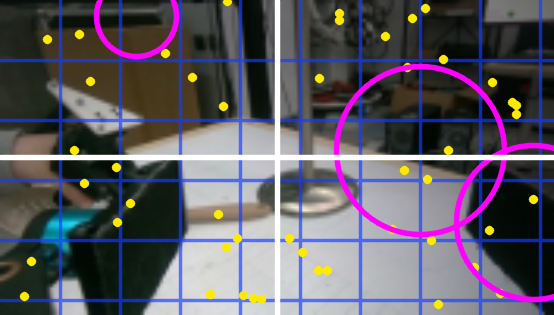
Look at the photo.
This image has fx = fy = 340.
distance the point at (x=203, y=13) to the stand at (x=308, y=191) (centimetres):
207
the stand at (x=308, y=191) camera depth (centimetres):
48
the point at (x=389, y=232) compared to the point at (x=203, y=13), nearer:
point at (x=389, y=232)
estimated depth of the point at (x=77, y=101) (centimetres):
35
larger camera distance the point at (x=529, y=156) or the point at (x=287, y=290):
point at (x=529, y=156)
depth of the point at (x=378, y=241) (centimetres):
37
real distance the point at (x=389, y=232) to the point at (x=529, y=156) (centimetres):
220
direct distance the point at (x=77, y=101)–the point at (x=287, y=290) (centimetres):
28
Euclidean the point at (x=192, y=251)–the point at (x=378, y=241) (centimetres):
21
